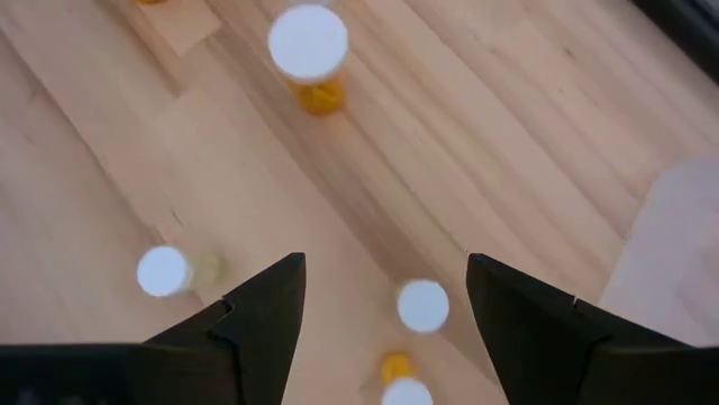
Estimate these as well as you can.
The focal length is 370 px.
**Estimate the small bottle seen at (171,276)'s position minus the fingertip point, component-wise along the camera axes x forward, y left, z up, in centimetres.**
(8.6, 11.0, -2.0)

